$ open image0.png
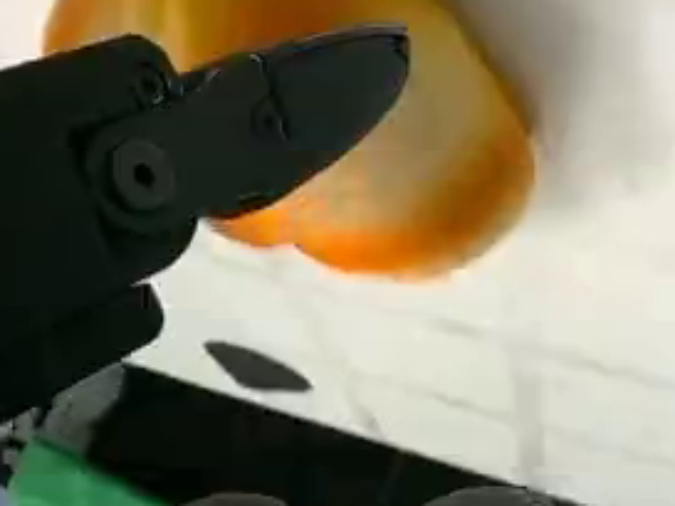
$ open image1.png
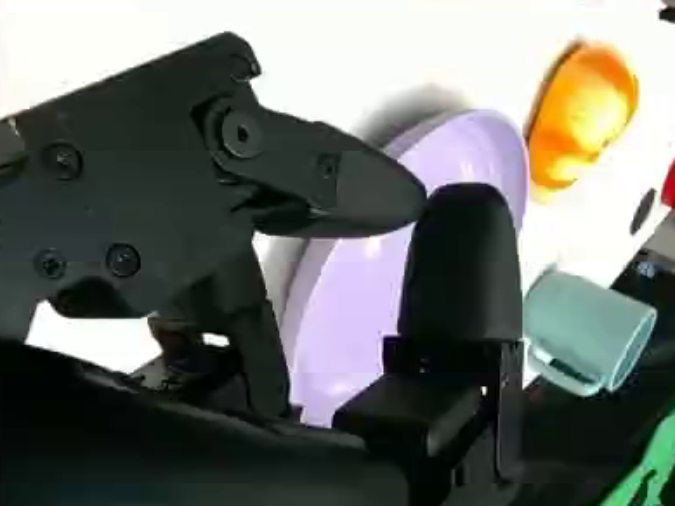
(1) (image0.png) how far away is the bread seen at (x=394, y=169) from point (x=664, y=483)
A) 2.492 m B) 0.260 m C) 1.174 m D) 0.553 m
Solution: B
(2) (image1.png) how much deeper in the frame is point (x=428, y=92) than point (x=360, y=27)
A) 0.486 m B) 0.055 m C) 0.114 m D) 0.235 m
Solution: B
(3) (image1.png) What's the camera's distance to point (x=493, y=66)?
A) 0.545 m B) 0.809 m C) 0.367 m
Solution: C
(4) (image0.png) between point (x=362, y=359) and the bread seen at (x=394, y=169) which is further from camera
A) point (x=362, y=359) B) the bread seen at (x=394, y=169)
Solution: A
